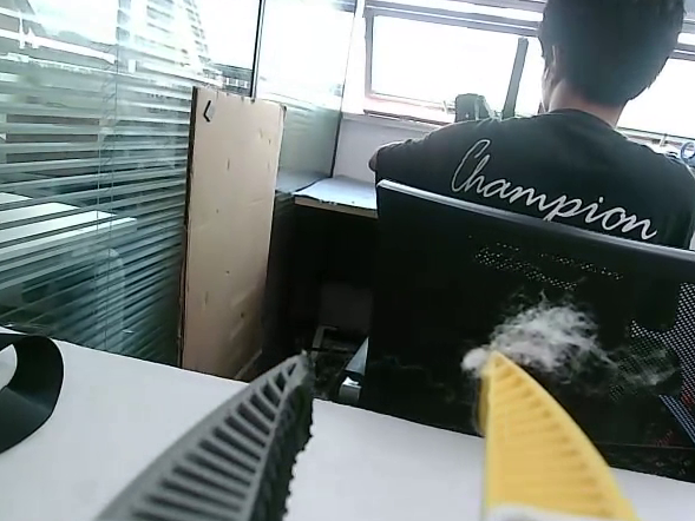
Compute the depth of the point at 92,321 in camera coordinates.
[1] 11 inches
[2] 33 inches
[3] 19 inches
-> [2]
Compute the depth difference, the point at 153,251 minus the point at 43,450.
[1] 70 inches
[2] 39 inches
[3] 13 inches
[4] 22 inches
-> [4]
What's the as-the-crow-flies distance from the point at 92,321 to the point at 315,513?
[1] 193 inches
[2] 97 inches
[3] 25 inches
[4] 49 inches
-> [3]
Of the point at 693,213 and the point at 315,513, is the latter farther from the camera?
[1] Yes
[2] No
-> [2]
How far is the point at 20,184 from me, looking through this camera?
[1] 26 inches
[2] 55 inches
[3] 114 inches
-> [1]
